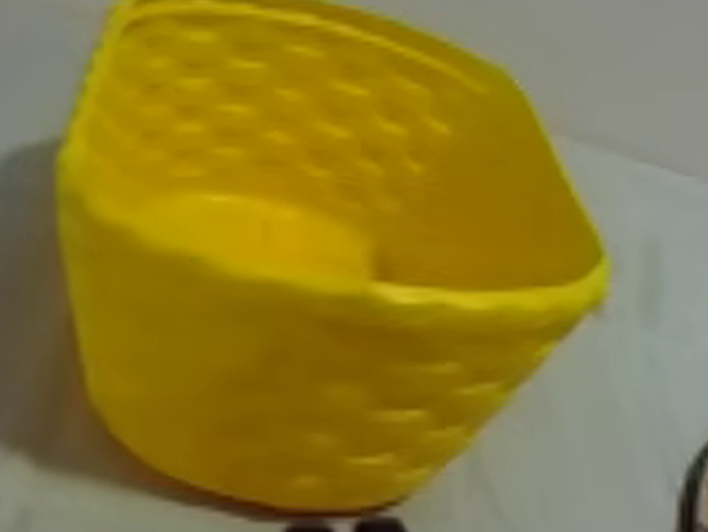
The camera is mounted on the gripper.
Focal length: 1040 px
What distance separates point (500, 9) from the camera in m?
0.673 meters
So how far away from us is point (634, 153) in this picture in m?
0.724 meters
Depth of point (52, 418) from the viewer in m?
0.376 meters
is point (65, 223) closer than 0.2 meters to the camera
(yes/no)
no
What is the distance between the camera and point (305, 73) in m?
0.500 meters
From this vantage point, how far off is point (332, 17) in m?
0.488 meters
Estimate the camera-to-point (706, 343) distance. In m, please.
0.549 meters
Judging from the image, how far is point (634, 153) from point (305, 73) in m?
0.317 meters
